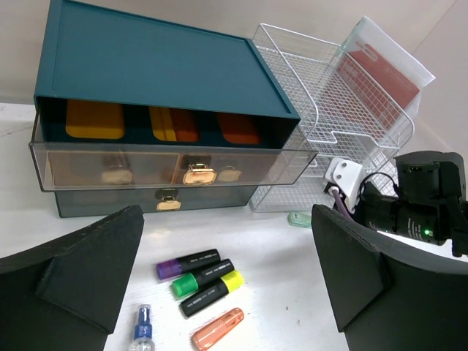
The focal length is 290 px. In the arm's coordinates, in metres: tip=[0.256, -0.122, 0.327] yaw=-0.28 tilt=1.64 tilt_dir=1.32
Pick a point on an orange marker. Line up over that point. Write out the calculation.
Orange marker: at (210, 334)
Where the gripper would land: below the picture
Error right in the picture ≈ 0.073 m
Error up in the picture ≈ 0.024 m
Picture right, in the arm's axes = (cos(yaw), sin(yaw)) = (cos(-0.28), sin(-0.28)) = (0.961, -0.276)
Picture up, in the arm's axes = (-sin(yaw), cos(yaw)) = (0.276, 0.961)
Move = error right × picture right + error up × picture up = 0.073 × (0.961, -0.276) + 0.024 × (0.276, 0.961) = (0.077, 0.003) m
Target = tip + move = (0.256, -0.122) + (0.077, 0.003) = (0.333, -0.119) m
Distance to move = √(0.077² + 0.003²) = 0.077 m
Lined up before moving (within 0.02 m)? 0.077 ≥ 0.02, so no
